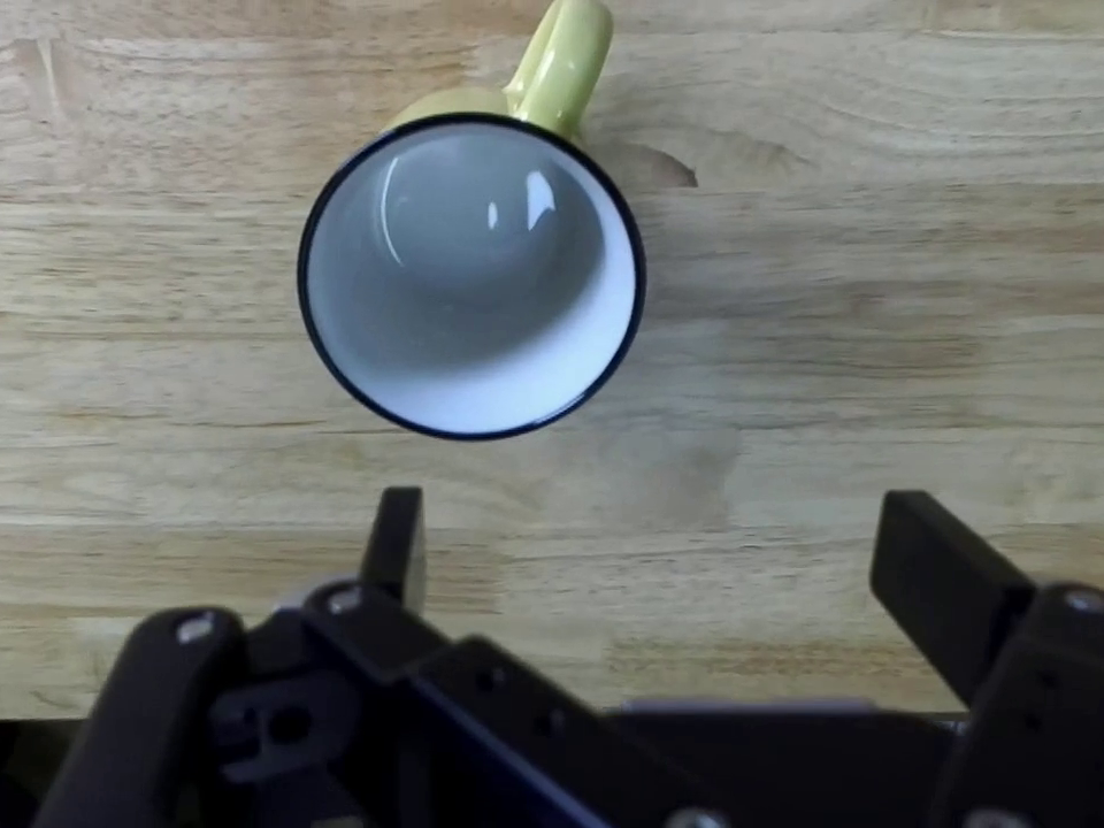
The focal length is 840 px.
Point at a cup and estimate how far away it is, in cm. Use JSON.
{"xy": [469, 248], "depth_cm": 31.4}
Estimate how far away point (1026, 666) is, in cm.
9.4
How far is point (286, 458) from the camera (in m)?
0.363
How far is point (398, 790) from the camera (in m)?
0.101
